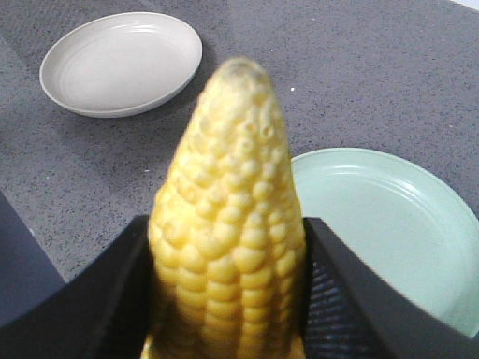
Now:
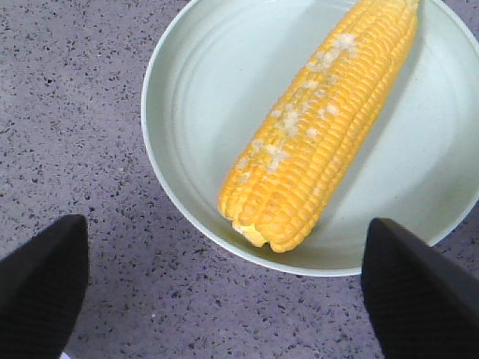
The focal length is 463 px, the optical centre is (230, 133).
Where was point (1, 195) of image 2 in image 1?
hidden
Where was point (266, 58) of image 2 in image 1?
[325, 212]
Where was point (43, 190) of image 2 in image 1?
hidden
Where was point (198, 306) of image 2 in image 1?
out of view
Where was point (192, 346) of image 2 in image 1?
out of view
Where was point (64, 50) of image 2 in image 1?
hidden
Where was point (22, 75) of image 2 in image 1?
hidden
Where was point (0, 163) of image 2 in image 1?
hidden
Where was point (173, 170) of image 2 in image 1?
hidden
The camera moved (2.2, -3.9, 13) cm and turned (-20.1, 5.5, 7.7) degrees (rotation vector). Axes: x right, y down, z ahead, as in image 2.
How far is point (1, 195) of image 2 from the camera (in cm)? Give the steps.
Same point in image 1: hidden, so can't triangulate
Depth ≈ 27.3 cm
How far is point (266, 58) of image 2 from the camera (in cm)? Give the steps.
Same point in image 1: (325, 212)
Lens distortion: small
Corrected for the turn = (325, 212) rotated by (20.1, -5.5, -7.7) degrees = (278, 38)
Parallax in y = 38 - 58 = -20 px
Pixels from centre = 38 - 133 = -95 px
Depth = (focal length * move down - pixels from centre * move ahead) / parallax = (463 * (-3.9) - (-95) * 13) / (-20) = (-1805.7 - (-1235)) / (-20) = -570.7 / (-20) = 28.5 cm
